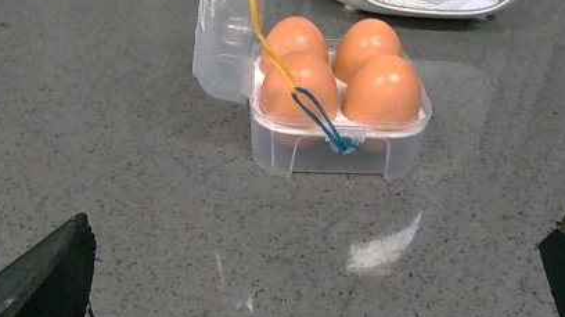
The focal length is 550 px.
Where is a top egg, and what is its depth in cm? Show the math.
Pixel: (370, 40)
Edges: (336, 60), (394, 31)
Size in pixels = √((394 − 336)² + (60 − 31)²) = 65 px
Actual size ≈ 3.9 cm
Distance = focal length × actual size / size in pixels = 550 × 3.9 / 65 = 33.0 cm
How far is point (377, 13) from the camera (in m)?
0.504
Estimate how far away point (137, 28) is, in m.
0.474
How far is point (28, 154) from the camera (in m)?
0.318
